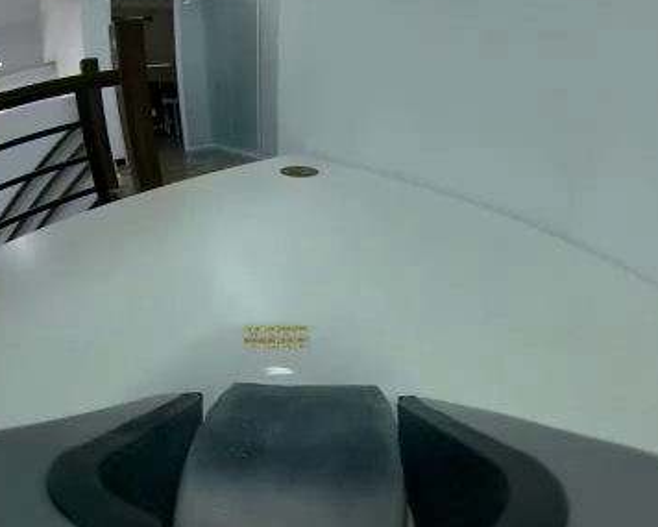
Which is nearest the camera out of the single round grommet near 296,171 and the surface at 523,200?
surface at 523,200
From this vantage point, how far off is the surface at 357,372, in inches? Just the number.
6.6
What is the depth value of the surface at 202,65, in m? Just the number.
3.774
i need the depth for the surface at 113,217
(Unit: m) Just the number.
0.288
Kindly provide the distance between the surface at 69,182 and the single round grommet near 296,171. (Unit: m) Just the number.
2.831
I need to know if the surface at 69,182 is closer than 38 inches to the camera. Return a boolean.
False
